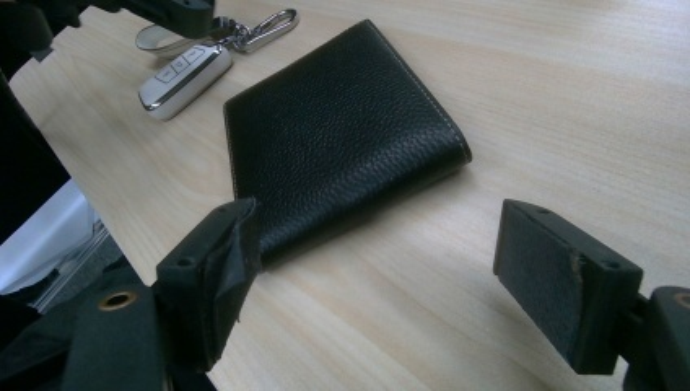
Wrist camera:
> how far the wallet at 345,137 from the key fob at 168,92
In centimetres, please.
14.4
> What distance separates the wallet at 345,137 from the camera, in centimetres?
15.5
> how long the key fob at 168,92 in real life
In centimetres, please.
6.4
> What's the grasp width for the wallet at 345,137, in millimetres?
98
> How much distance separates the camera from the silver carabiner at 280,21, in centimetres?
24.9
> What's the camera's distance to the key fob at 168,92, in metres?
0.229
